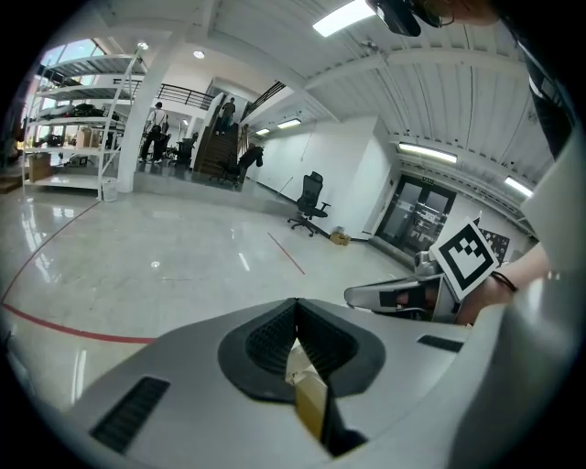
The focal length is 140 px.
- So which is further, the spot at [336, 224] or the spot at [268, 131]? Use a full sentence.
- Measured from the camera, the farther of the spot at [336, 224] and the spot at [268, 131] is the spot at [268, 131].
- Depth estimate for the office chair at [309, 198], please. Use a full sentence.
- The z-distance from the camera to the office chair at [309, 198] is 9 ft.
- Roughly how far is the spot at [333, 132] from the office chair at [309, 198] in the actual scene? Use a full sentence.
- From the spot at [333, 132] to the office chair at [309, 198] it is 6 ft.
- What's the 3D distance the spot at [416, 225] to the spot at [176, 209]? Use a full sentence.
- The vector from the spot at [416, 225] to the spot at [176, 209] has a length of 19 ft.
